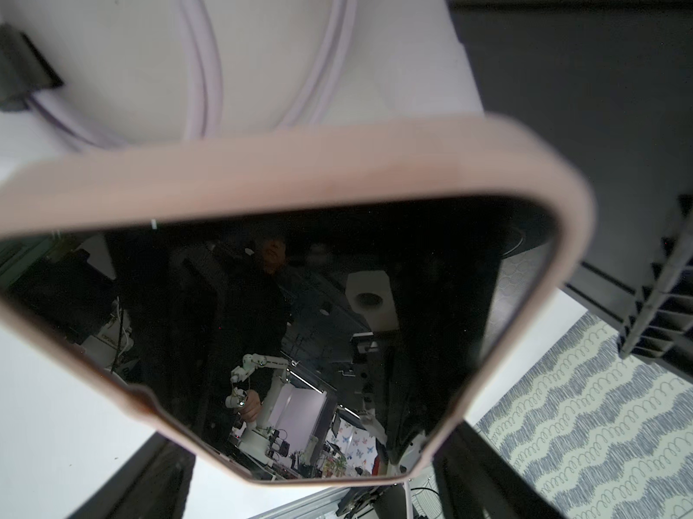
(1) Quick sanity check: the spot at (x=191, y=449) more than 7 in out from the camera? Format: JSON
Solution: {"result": false}
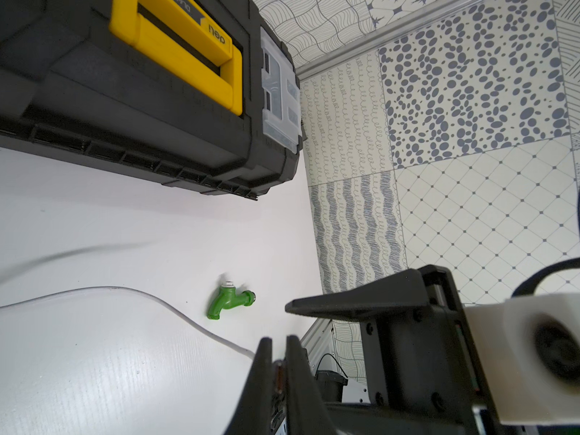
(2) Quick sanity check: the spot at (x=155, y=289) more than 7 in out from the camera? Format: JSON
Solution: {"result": true}
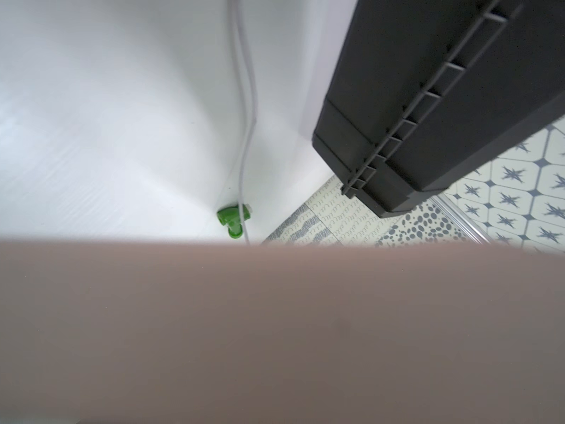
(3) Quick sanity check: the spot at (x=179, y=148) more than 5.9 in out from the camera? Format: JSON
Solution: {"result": true}
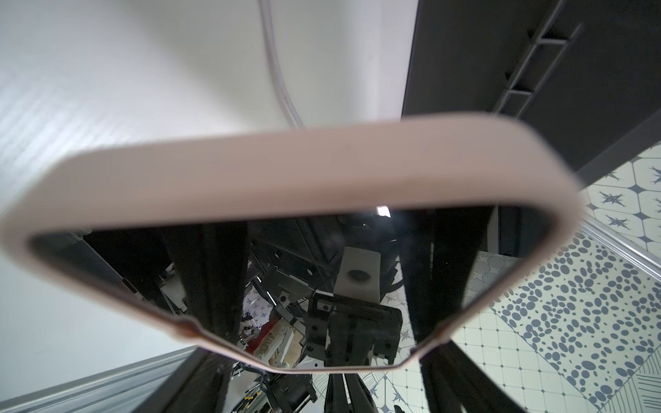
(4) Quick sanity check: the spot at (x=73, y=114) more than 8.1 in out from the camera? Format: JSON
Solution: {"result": false}
